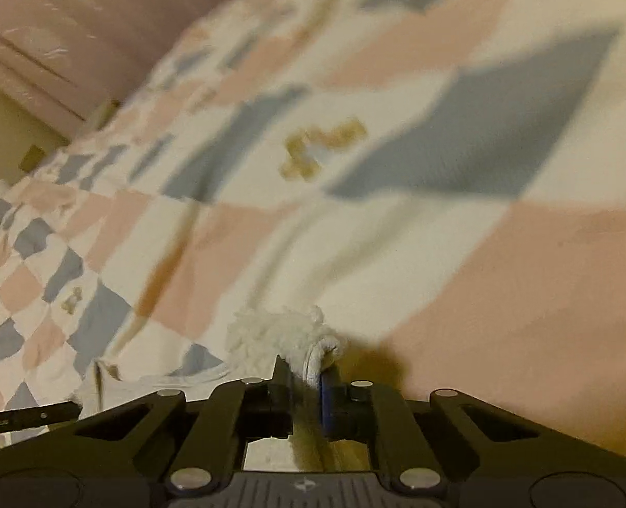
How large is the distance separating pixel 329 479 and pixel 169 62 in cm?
91.7

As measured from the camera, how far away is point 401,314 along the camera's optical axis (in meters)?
0.18

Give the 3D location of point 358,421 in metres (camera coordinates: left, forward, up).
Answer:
(-0.012, 0.092, -0.043)

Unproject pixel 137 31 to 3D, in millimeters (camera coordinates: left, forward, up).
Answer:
(746, 1327, 979)

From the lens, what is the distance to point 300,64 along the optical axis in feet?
1.19

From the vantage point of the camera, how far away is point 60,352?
453 mm

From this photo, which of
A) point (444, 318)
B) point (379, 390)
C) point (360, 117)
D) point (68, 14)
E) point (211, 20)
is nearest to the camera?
point (379, 390)

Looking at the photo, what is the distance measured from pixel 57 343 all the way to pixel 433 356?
547mm

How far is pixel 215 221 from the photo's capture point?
0.32 m

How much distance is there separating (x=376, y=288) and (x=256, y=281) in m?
0.09

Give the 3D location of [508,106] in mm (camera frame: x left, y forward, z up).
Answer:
(-106, 178, 82)

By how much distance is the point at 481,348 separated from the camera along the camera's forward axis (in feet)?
0.49

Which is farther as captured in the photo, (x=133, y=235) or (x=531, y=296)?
(x=133, y=235)

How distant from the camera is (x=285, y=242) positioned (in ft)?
0.83

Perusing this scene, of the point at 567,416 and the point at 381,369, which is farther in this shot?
the point at 381,369

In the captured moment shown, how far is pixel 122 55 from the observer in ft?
4.65

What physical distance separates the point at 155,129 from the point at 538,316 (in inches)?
24.04

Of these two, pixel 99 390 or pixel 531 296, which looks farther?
pixel 99 390

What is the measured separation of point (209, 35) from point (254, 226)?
59.3cm

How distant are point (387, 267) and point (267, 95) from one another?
25.8 cm

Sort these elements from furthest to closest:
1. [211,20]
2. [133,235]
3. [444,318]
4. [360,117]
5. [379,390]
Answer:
[211,20] > [133,235] > [360,117] > [444,318] > [379,390]

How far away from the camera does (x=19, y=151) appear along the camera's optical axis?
1497 millimetres

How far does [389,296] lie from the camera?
18.9 cm
